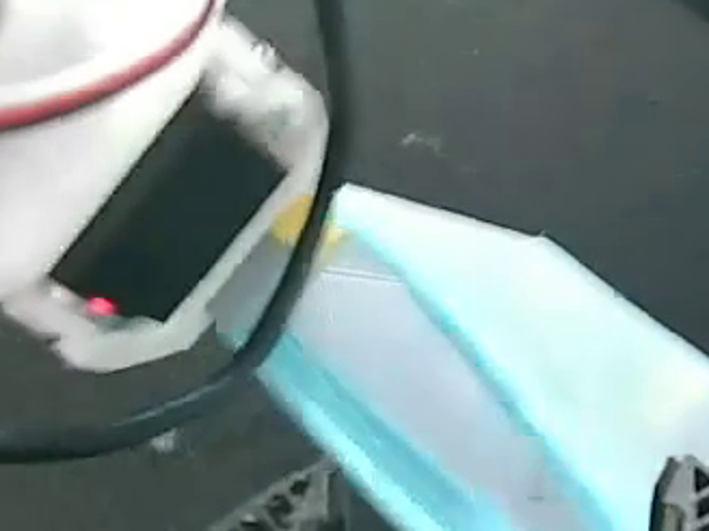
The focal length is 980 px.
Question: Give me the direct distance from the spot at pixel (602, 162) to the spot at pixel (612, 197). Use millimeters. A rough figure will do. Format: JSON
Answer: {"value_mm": 21}

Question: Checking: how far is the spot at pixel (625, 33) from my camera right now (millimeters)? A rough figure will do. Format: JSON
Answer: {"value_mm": 476}

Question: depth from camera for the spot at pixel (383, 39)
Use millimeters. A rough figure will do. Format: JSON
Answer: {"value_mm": 461}

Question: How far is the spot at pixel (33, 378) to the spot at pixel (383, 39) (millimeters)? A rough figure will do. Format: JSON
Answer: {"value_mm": 227}

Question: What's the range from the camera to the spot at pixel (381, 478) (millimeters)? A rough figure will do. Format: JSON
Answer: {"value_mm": 187}

